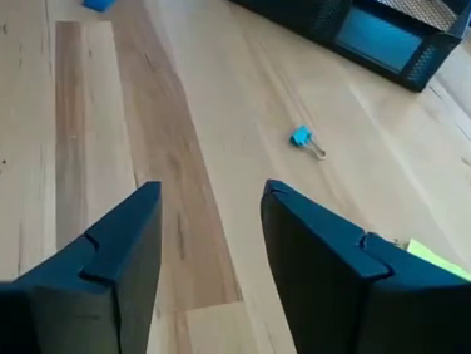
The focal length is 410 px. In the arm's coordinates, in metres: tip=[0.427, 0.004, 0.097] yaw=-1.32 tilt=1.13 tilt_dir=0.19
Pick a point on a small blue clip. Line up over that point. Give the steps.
Small blue clip: at (303, 138)
Going straight down, the gripper lands at: (173, 330)
Gap right in the image ≈ 0.085 m
Gap up in the image ≈ 0.121 m
Image right, in the arm's axes = (cos(yaw), sin(yaw)) = (cos(-1.32), sin(-1.32)) = (0.248, -0.969)
Image up, in the arm's axes = (-sin(yaw), cos(yaw)) = (0.969, 0.248)
Move = gap right · image right + gap up · image up = 0.085 · (0.248, -0.969) + 0.121 · (0.969, 0.248) = (0.138, -0.052) m
New position = tip + move = (0.427, 0.004) + (0.138, -0.052) = (0.565, -0.048) m
Distance to move = √(0.138² + (-0.052)²) = 0.147 m
Lined up already (within 0.02 m)? 0.147 ≥ 0.02, so no
